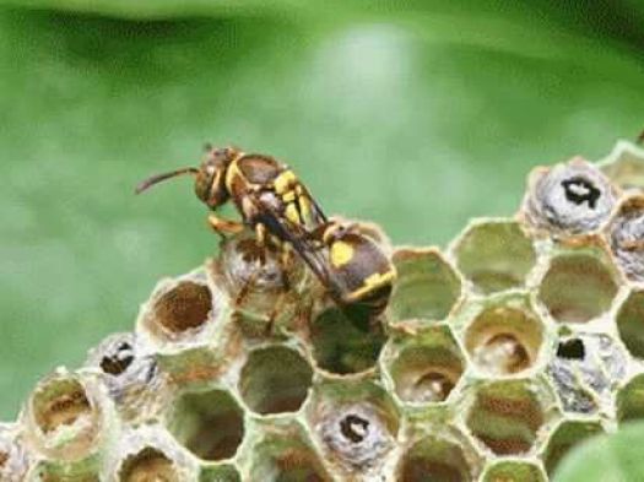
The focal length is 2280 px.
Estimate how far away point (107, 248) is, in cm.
12.4
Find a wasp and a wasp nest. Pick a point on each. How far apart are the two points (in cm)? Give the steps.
Wasp: pixel (290, 225), depth ~ 11.0 cm
Wasp nest: pixel (429, 358), depth ~ 11.3 cm
Offset across the image ~ 0.9 cm
Depth offset = 11.3 - 11.0 = 0.3 cm
Total distance = sqrt(offset across the image**2 + depth offset**2) = sqrt(0.9**2 + 0.3**2) = 0.9 cm
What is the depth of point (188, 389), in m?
0.111
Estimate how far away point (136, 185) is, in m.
0.126
